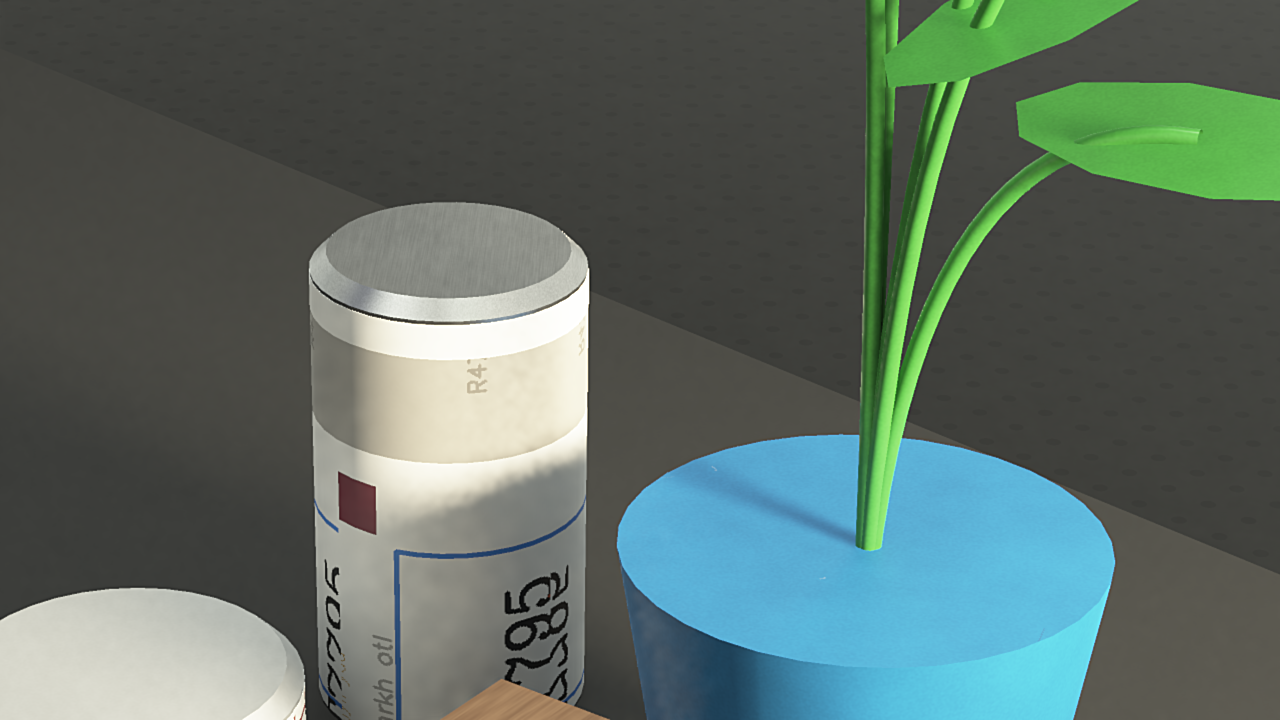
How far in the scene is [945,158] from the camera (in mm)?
3553

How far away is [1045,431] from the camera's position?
2.988m

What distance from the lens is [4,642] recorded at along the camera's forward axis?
0.839 m

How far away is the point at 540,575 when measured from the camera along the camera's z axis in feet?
2.778

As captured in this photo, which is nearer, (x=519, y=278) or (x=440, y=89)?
(x=519, y=278)

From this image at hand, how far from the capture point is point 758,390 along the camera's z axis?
41.50 inches

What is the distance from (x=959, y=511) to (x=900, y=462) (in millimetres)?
26

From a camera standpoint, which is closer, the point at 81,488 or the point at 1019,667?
the point at 1019,667

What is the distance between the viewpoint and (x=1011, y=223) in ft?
11.159

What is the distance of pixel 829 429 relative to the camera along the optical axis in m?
1.031

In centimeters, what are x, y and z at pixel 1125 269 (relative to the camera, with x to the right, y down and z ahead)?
(45.3, -8.4, 330.5)

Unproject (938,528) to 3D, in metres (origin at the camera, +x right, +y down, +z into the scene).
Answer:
(0.065, 0.037, 0.768)

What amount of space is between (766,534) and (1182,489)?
2171mm

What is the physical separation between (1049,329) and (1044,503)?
2416 mm

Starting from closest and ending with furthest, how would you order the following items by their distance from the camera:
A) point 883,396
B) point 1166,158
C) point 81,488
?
point 1166,158 < point 883,396 < point 81,488

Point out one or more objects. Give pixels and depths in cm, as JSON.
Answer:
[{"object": "can", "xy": [448, 458], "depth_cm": 82.3}]

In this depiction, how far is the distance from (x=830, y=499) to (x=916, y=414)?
88.30 inches

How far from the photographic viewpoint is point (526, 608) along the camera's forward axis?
84.7 cm
